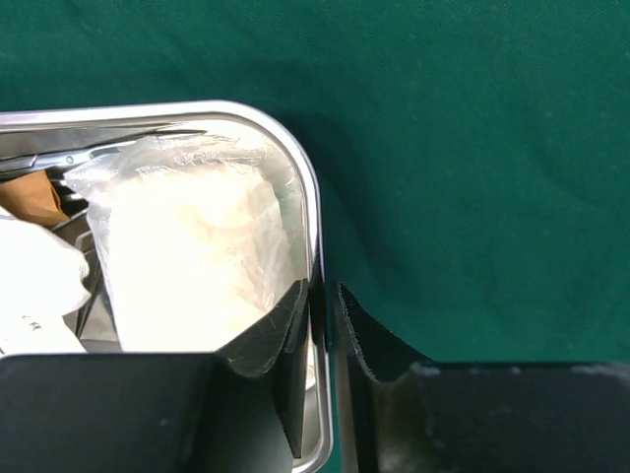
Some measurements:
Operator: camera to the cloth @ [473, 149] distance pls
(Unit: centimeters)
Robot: 14.6 centimeters
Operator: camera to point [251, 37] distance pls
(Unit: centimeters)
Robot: 14.0 centimeters
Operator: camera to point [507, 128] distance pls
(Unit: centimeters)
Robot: 14.1 centimeters
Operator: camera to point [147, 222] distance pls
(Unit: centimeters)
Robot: 15.2 centimeters
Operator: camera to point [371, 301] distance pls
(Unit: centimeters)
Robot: 17.8 centimeters
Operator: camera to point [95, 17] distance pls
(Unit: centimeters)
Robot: 14.4 centimeters
